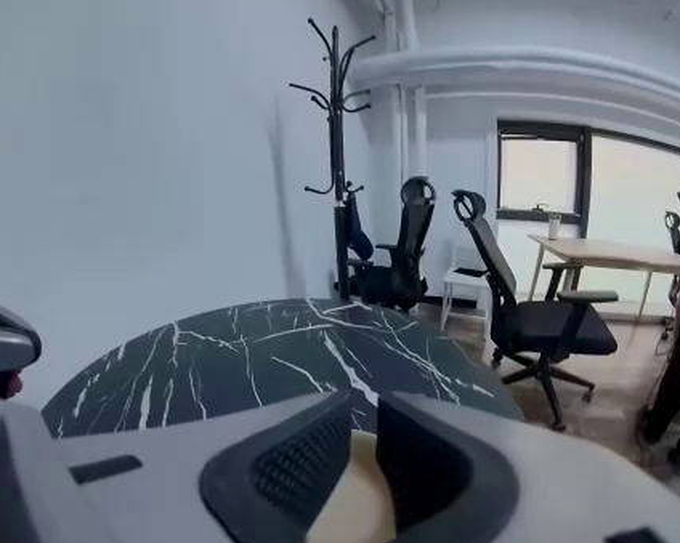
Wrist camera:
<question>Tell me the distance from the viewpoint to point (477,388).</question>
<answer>About 30.7 centimetres from the camera.</answer>
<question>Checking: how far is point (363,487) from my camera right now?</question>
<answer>Estimated at 18.9 centimetres.</answer>
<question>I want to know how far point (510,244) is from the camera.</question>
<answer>204.2 centimetres or so.</answer>
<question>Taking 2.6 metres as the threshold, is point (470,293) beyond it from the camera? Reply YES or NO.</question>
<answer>NO</answer>
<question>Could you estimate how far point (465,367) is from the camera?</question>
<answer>Around 35.7 centimetres.</answer>
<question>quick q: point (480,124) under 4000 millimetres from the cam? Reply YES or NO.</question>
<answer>YES</answer>
